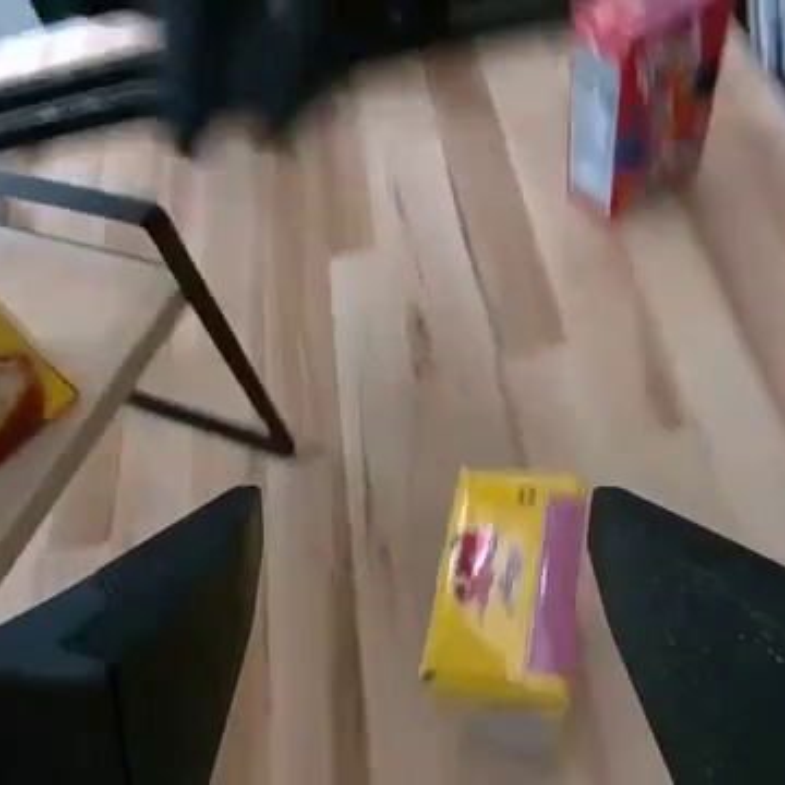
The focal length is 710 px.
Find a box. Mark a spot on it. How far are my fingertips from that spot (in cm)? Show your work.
Where the fingertips would meet: pixel (436, 522), depth ≈ 11.0 cm
Box: pixel (650, 42), depth ≈ 34.8 cm
Forward = object depth - fingertip depth = 34.8 - 11.0 = 23.8 cm
Right of the fingertips ≈ 12.9 cm
Down from the fingertips ≈ -19.6 cm
Straight-line distance = sqrt(forward^2 + right^2 + down^2) = sqrt(23.8^2 + 12.9^2 + (-19.6)^2) = 33.4 cm
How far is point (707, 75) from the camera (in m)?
0.38
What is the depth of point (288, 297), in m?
0.46
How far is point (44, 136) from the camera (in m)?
0.60
